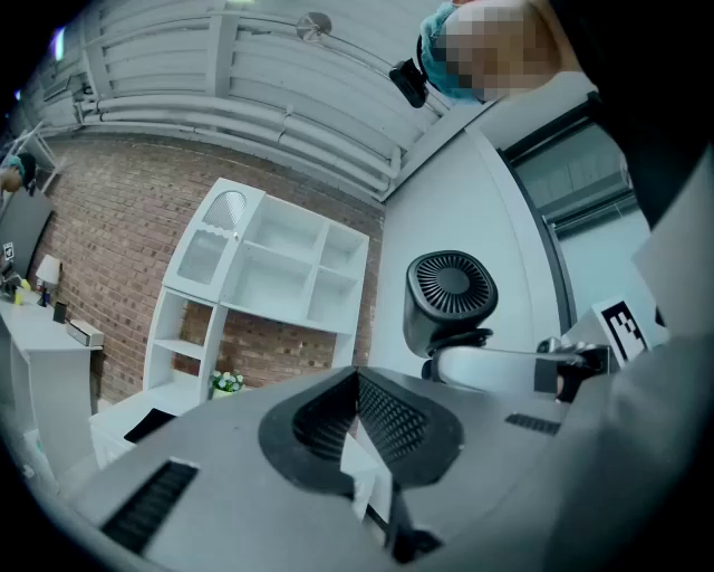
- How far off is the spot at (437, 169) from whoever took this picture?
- approximately 116.1 cm
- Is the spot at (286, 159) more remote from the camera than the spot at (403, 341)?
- yes
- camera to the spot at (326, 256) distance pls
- approximately 121.8 cm
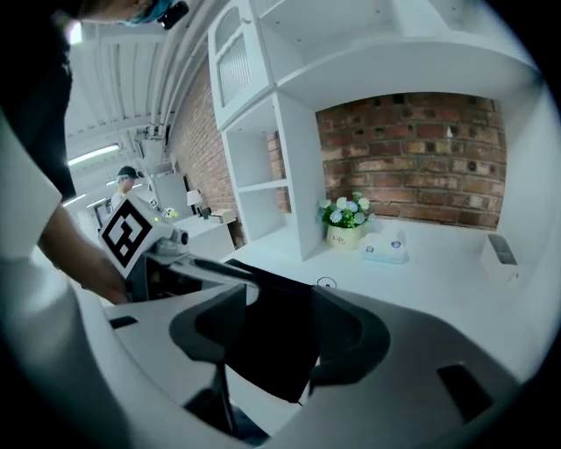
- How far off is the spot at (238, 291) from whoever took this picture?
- approximately 8.5 cm
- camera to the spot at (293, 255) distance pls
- approximately 45.6 cm
